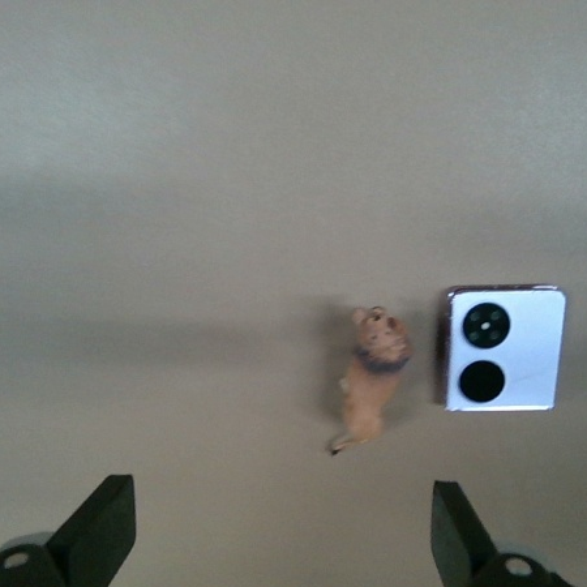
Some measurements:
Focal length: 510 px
Prompt: In a frame centered on the phone with image x pointing right, is the x coordinate of the lion negative or positive?
Response: Negative

Prompt: With a horizontal ruler's zero at the left edge of the photo, which has the larger reading, the phone or the lion?
Response: The phone

